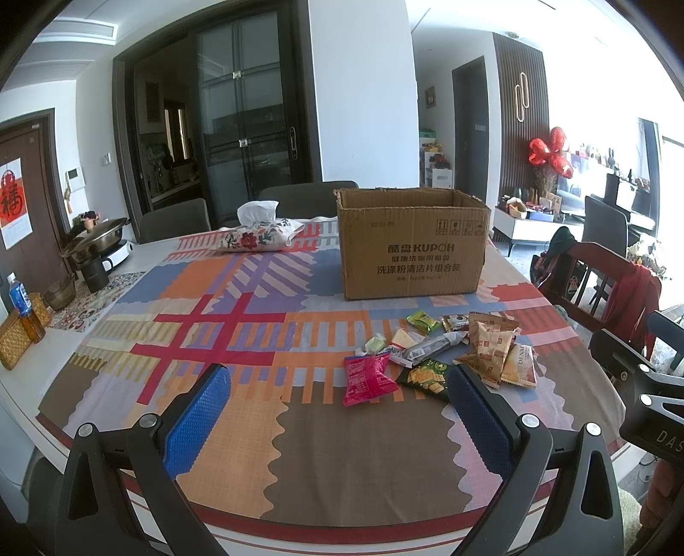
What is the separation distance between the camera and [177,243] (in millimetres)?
771

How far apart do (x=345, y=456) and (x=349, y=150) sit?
1.512 m

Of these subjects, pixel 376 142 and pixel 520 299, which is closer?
pixel 520 299

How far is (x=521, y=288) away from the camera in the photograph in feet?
1.331

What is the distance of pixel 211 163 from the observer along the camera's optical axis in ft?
4.833

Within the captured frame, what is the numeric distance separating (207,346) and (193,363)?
37mm

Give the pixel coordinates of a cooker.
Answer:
(100, 246)

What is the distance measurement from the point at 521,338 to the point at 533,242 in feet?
7.862

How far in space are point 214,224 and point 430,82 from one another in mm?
4011

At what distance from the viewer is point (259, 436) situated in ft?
0.740

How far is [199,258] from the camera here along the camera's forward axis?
62.7cm

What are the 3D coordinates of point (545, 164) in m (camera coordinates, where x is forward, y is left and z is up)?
(1.771, -2.039, 1.244)

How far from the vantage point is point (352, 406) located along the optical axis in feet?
0.835

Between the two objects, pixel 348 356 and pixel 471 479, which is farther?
pixel 348 356

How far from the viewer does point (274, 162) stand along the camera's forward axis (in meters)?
1.502

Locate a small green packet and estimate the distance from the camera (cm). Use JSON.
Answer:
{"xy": [423, 321], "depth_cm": 34.1}

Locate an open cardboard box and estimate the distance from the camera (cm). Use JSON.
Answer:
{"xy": [412, 252], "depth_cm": 36.7}

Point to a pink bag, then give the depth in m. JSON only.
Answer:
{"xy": [367, 378], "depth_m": 0.251}

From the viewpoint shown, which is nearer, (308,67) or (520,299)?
(520,299)

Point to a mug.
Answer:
(94,273)

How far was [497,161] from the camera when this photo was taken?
203.2cm

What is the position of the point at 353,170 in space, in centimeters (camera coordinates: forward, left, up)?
(143.6, -8.5, 70.6)

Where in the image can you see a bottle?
(23, 306)
